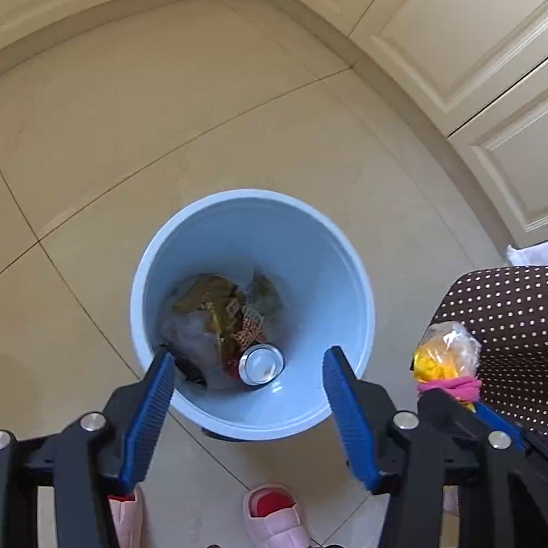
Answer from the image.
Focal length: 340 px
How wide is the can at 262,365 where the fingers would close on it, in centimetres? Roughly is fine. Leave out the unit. 7
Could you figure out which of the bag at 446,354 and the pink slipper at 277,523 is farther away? pink slipper
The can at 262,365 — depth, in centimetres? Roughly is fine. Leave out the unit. 44
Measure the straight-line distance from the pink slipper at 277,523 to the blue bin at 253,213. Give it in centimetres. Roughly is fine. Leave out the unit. 48
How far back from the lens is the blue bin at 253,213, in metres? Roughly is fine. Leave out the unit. 0.36
